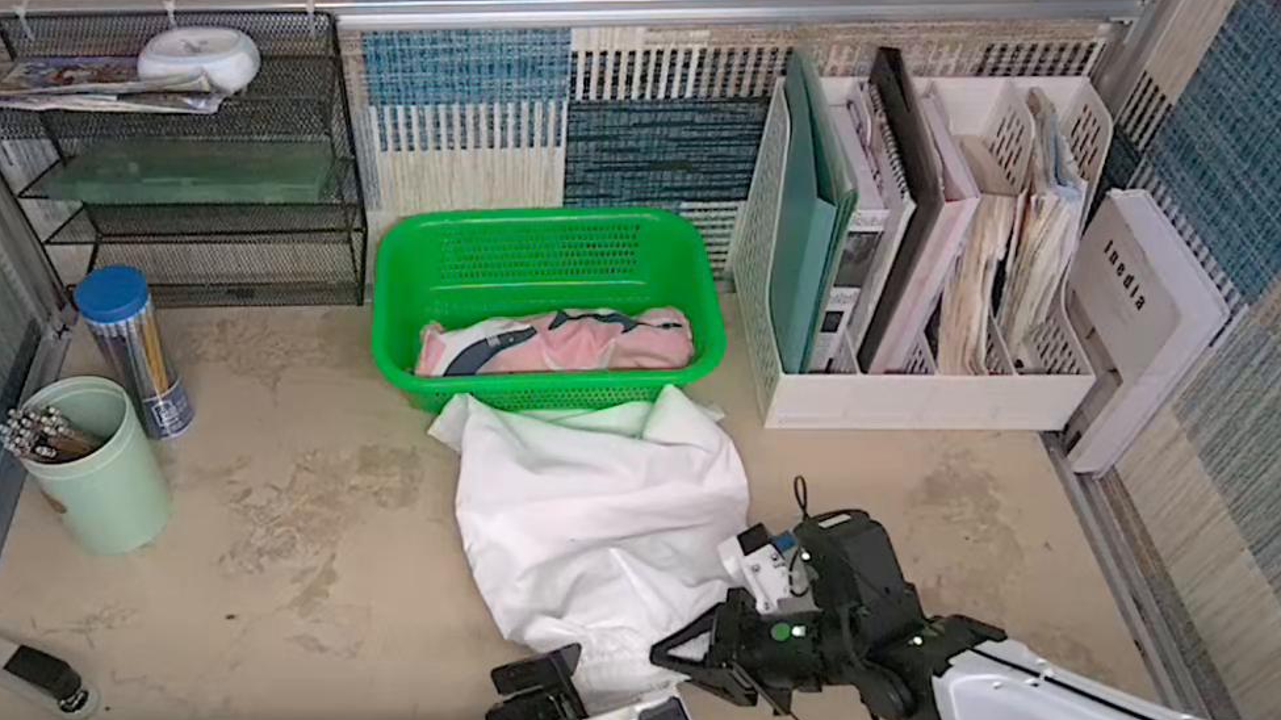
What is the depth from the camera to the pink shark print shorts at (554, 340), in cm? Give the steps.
Edges: (418, 346), (691, 334)
Actual span ≈ 29.6 cm
Span in the image = √((691 − 418)² + (346 − 334)²) = 273 px
Focal length ≈ 1000 px
Distance from the camera = focal length × actual span / span in the image = 1000 × 29.6 / 273 = 108.4 cm
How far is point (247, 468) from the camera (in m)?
1.07
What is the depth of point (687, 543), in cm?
93.3
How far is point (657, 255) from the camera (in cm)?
114.4
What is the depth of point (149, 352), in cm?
100.4
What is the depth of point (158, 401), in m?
1.06
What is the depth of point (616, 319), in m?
1.09
